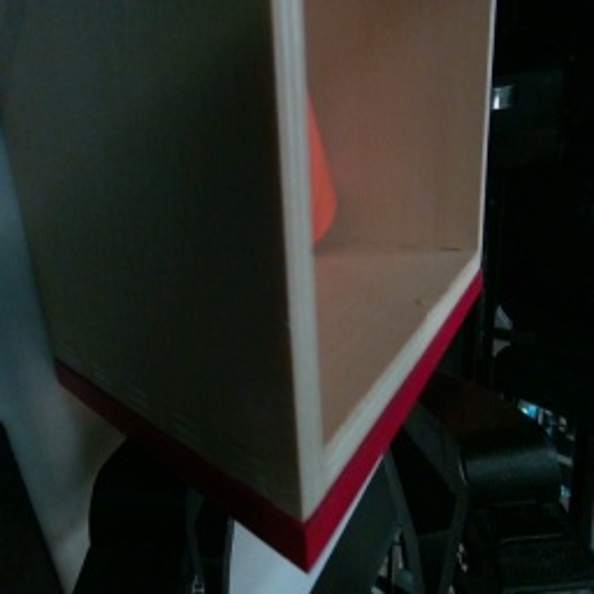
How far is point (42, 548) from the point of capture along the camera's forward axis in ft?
0.34

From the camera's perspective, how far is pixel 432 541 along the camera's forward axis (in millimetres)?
100

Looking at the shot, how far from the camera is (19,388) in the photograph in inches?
3.79

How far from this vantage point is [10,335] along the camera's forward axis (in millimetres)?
93

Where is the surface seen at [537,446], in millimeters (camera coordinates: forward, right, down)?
(72, 48, 22)

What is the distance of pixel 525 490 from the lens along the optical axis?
71 millimetres

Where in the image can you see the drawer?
(372,305)

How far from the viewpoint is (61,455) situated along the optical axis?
0.349 ft

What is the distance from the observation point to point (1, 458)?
0.309 feet

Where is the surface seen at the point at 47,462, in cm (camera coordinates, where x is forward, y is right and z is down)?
(10.4, -7.2, 3.5)

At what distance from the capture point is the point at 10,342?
0.09m
